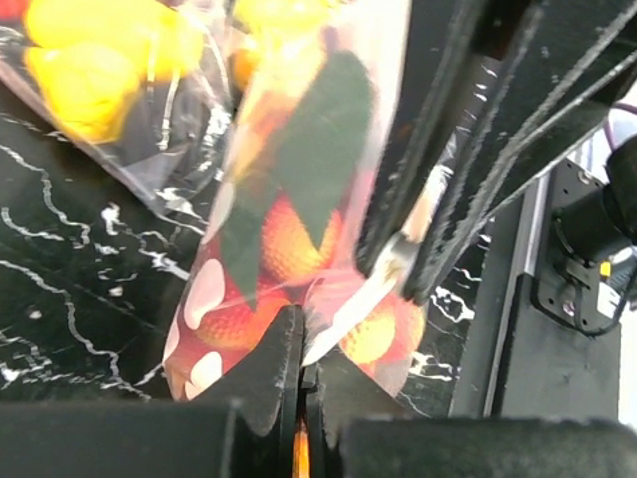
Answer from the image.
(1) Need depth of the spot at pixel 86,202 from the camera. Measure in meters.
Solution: 0.354
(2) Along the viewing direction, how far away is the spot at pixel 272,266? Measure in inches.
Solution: 7.4
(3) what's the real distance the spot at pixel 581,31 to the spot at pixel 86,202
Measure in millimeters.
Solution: 331
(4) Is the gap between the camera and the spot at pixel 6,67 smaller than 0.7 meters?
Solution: Yes
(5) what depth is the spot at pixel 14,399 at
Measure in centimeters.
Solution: 28.8
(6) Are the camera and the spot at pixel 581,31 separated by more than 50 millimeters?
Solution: Yes
